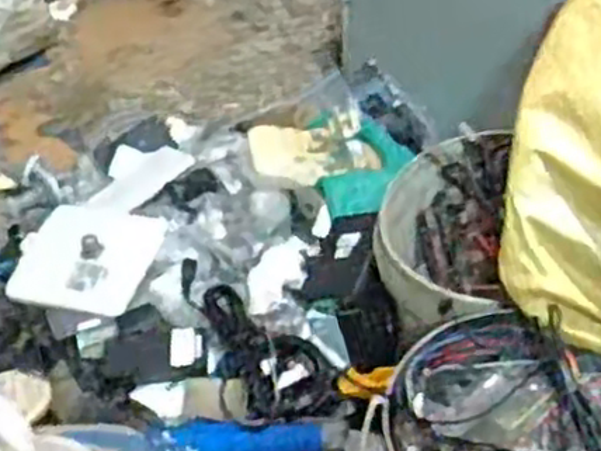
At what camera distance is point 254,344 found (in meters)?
1.286

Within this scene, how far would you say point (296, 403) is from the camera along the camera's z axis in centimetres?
123.6

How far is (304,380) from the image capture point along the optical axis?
1.244 m

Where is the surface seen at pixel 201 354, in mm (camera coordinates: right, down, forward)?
(-130, 175, 1280)

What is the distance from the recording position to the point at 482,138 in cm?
110.1

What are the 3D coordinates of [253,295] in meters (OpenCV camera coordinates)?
(-0.063, 0.100, 1.337)

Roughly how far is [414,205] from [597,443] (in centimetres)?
47.5

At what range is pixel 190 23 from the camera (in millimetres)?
2209

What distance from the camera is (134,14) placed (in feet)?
7.219

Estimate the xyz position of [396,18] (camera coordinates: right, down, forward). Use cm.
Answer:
(16.9, -35.1, 161.4)

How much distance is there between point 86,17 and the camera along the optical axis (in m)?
2.167

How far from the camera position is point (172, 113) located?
1.950m

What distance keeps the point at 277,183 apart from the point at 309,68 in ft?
2.286

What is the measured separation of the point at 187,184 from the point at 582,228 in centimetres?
74.7

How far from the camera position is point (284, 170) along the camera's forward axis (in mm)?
1480

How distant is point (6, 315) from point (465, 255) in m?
0.701
